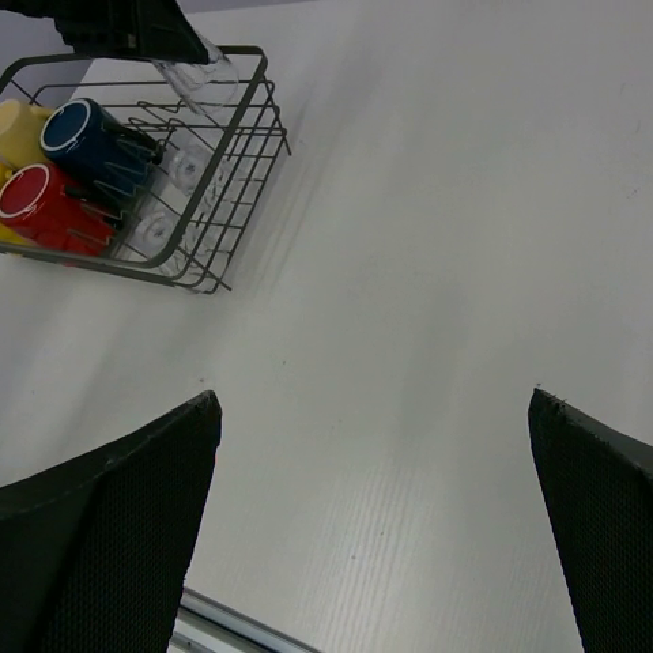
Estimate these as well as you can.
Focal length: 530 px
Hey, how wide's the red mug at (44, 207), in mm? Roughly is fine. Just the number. 75
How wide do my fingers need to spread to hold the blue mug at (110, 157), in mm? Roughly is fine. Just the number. 79
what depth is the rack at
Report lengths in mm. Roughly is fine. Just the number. 575
